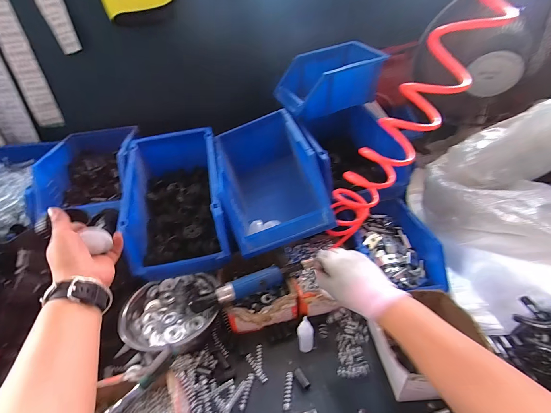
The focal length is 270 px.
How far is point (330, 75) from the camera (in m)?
0.642
